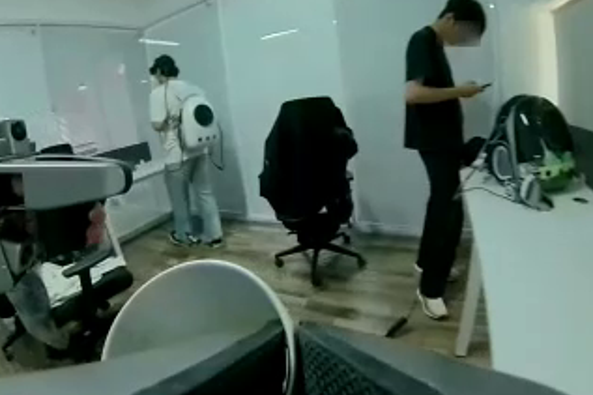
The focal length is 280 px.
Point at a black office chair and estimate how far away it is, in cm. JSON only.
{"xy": [313, 173], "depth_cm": 150.6}
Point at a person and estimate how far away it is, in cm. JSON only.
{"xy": [444, 139], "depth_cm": 136.2}
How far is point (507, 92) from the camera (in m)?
1.630
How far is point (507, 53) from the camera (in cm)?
154.5
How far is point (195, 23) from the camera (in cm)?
238.0
